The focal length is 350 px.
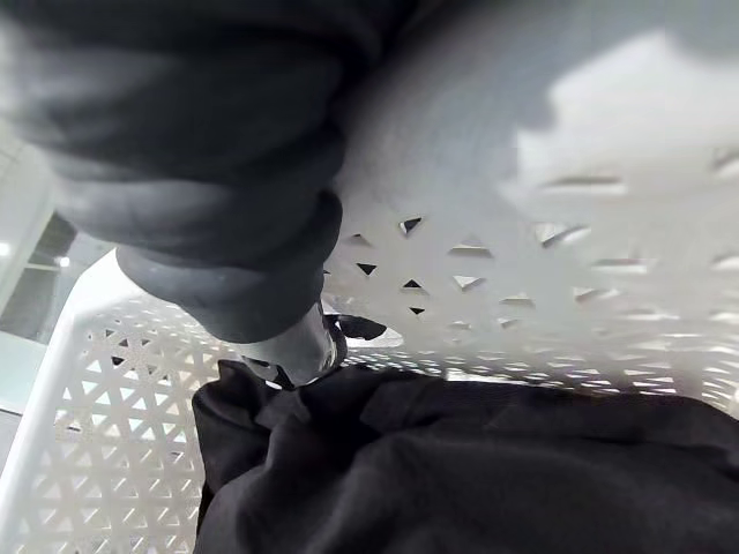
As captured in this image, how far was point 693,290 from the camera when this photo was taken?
70 millimetres

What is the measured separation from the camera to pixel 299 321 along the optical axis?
0.085 meters

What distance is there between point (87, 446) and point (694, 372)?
26.1 centimetres

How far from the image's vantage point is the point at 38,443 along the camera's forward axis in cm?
16.2

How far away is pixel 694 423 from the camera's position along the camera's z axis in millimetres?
129

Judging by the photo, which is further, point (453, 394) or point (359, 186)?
point (453, 394)

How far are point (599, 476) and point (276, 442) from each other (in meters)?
0.135

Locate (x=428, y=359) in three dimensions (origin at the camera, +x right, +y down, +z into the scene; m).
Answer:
(0.030, 0.031, 0.155)

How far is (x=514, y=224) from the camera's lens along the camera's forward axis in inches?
2.58

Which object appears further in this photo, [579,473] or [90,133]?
[579,473]

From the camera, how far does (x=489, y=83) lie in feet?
0.149

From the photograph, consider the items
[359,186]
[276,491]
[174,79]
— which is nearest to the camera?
[174,79]

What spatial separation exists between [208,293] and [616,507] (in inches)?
6.06

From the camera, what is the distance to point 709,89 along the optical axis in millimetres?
39

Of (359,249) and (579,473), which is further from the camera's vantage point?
(579,473)

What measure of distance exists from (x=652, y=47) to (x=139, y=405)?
9.55 inches

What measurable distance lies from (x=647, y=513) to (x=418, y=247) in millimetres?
129

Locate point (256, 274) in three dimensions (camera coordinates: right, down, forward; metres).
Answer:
(-0.020, -0.003, 0.065)

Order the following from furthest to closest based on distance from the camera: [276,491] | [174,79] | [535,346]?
[276,491] > [535,346] > [174,79]

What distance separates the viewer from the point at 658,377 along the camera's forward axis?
122 mm

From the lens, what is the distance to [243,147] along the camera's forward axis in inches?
1.82

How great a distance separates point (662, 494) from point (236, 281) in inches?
6.19

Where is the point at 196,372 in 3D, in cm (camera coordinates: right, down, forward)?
(-10.4, 5.2, 22.0)
